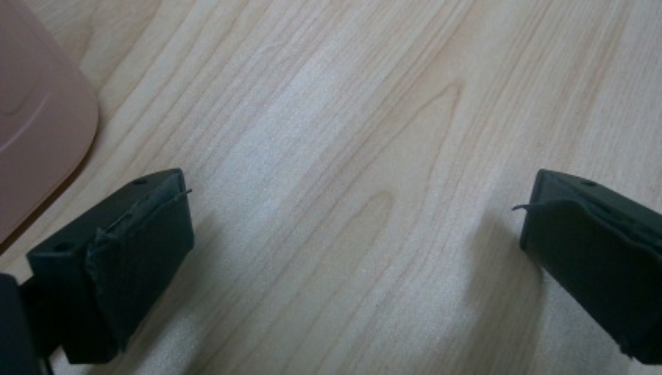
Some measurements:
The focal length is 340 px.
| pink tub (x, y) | x=39, y=133 |
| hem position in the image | hem not found |
